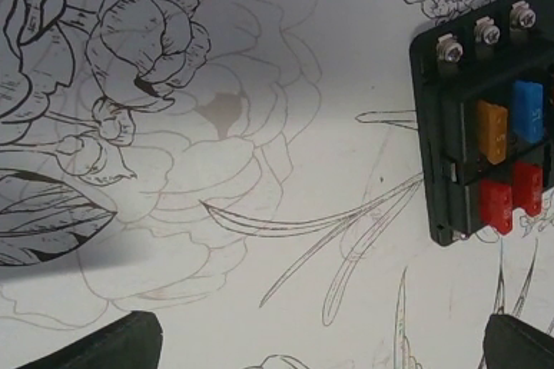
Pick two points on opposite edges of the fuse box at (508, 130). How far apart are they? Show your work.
Physical span ≈ 7.0 cm
Edge pixels: (493, 1), (518, 208)
Apparent span = √((518 − 493)² + (208 − 1)²) = 209 px
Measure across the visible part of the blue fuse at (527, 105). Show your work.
Physical span ≈ 1.8 cm
Edge pixels: (527, 82), (527, 140)
Apparent span = 140 − 82 = 58 px
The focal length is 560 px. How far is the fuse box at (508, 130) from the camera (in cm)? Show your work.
Distance = focal length × physical span ÷ apparent span = 560 × 7.0 ÷ 209 = 18.8 cm
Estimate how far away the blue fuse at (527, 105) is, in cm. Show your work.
Distance = focal length × physical span ÷ apparent span = 560 × 1.8 ÷ 58 = 17.4 cm
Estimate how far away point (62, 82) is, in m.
0.131
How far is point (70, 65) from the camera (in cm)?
13.1
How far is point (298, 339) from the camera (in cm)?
21.8
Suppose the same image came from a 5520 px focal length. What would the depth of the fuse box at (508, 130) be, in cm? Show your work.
Distance = focal length × physical span ÷ apparent span = 5520 × 7.0 ÷ 209 = 184.9 cm
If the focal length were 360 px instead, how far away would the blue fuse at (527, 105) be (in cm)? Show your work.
Distance = focal length × physical span ÷ apparent span = 360 × 1.8 ÷ 58 = 11.2 cm
